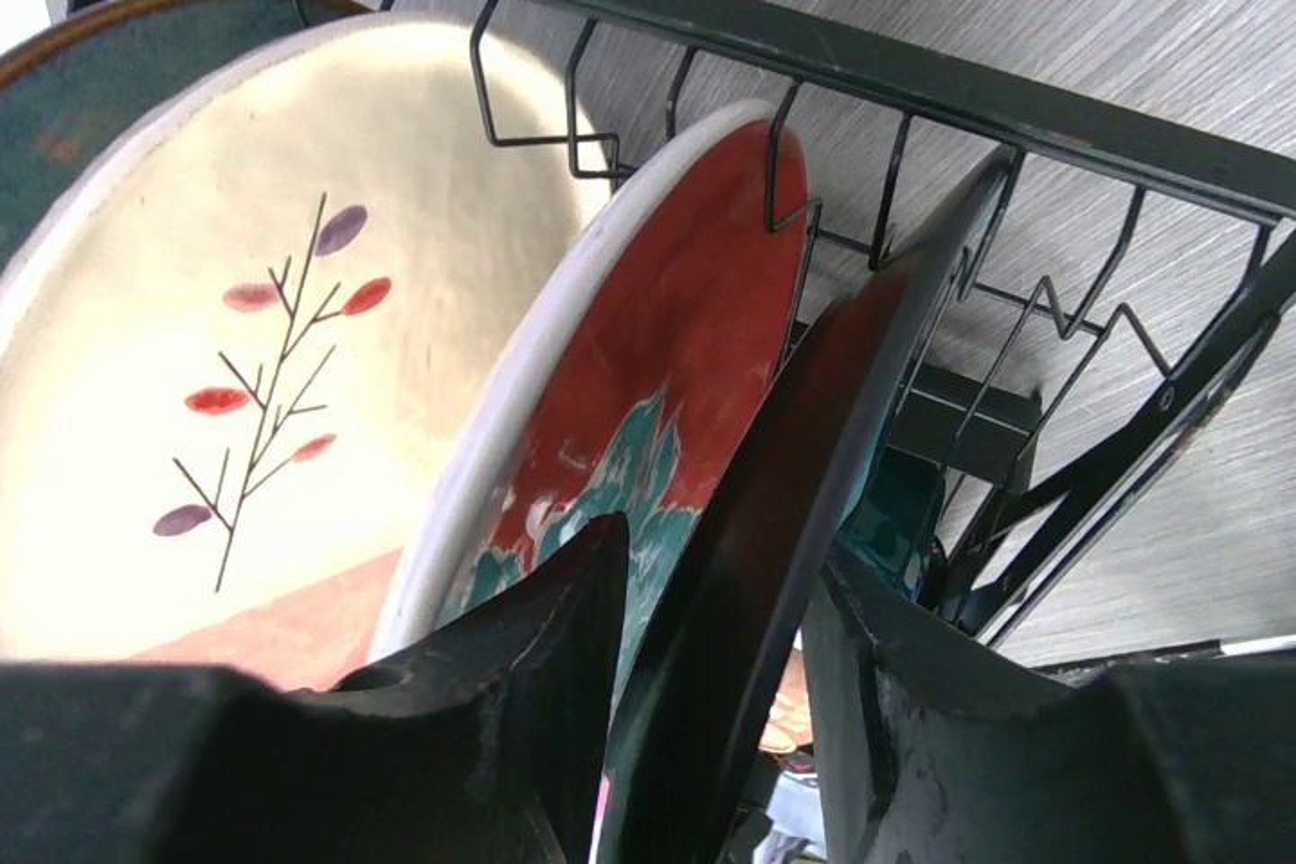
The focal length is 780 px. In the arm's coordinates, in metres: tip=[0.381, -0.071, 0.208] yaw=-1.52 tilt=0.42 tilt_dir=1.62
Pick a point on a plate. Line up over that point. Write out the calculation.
Plate: pixel (256, 306)
Going straight down, the gripper lands at: (952, 80)
Gap right in the image ≈ -0.097 m
Gap up in the image ≈ 0.023 m (as if seen from straight overhead; perspective puts the point's pixel below the landing spot)
Image right, in the arm's axes = (cos(yaw), sin(yaw)) = (cos(-1.52), sin(-1.52)) = (0.051, -0.999)
Image up, in the arm's axes = (-sin(yaw), cos(yaw)) = (0.999, 0.051)
Move = gap right × image right + gap up × image up = -0.097 × (0.051, -0.999) + 0.023 × (0.999, 0.051) = (0.018, 0.098) m
New position = tip + move = (0.381, -0.071) + (0.018, 0.098) = (0.399, 0.027) m
Length of the move = √(0.018² + 0.098²) = 0.100 m
Lined up before the move (within 0.02 m)? 0.100 ≥ 0.02, so no
